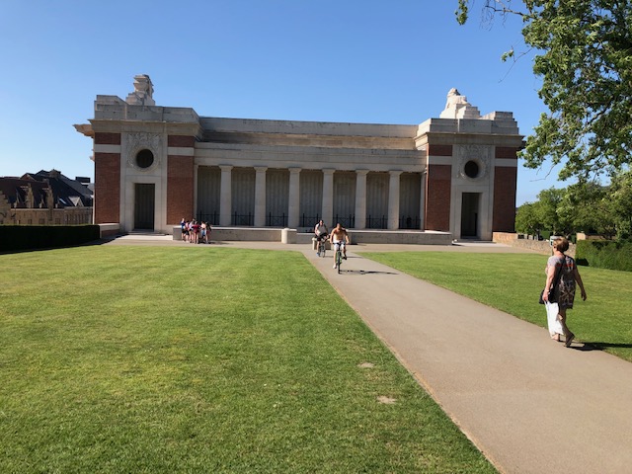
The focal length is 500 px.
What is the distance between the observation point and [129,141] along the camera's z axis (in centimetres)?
3931

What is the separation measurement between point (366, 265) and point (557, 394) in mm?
13907

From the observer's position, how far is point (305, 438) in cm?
432

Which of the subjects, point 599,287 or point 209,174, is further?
point 209,174

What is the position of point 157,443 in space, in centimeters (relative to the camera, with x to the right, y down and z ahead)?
(-133, 174, 418)

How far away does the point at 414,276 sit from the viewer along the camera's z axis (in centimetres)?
1655

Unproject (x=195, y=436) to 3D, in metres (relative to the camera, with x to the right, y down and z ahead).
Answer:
(-1.05, 1.73, 4.30)

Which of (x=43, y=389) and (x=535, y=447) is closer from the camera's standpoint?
(x=535, y=447)

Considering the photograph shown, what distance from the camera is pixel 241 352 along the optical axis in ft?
22.4

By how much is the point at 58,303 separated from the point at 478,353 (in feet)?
25.6

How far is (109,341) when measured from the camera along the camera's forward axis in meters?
7.18

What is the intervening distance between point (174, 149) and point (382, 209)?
18.6m

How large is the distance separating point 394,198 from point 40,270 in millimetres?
30458

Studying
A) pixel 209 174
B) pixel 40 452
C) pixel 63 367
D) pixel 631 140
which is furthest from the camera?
pixel 209 174

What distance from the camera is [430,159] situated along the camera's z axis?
40.4m

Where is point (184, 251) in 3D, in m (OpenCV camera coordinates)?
(-6.22, 0.68, 23.44)

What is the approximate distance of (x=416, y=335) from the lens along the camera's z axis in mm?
8406

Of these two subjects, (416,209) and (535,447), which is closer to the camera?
(535,447)

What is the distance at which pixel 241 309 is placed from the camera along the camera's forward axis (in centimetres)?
969

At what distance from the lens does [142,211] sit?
146ft

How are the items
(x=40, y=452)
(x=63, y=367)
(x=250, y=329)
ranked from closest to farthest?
(x=40, y=452) → (x=63, y=367) → (x=250, y=329)

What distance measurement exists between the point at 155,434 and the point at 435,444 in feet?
8.00

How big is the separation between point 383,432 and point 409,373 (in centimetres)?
178
